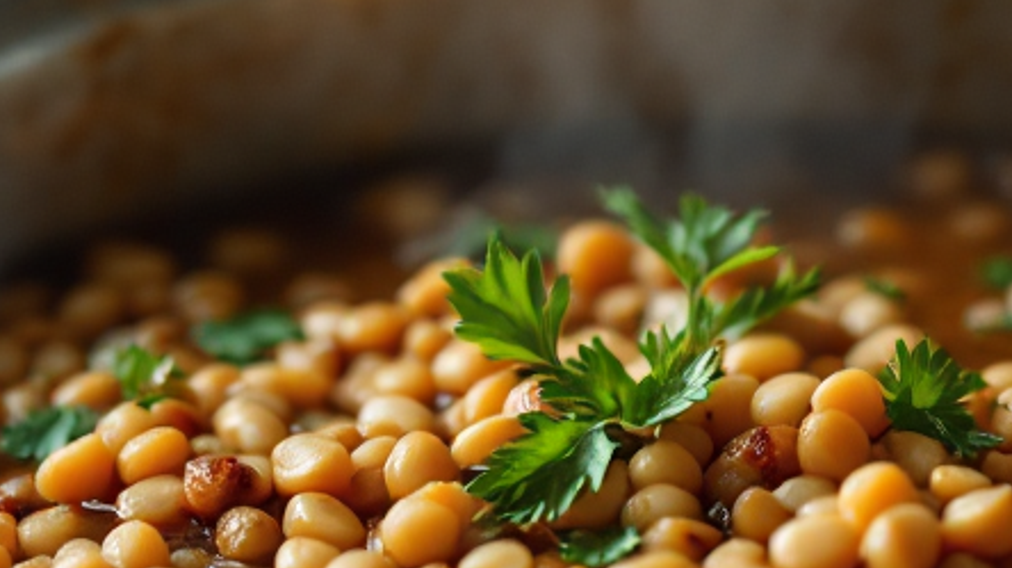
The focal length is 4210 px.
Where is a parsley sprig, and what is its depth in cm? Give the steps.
Location: (596, 370)
Edge pixels: (468, 480), (762, 217)
Size in pixels = sqrt((762 - 468)**2 + (480 - 217)**2) = 394 px
True size ~ 3.5 cm
Distance = focal length * true size / size in pixels = 4210 * 3.5 / 394 = 37.4 cm
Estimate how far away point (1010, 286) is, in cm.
42.5
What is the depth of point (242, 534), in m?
0.375
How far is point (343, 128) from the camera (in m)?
0.450
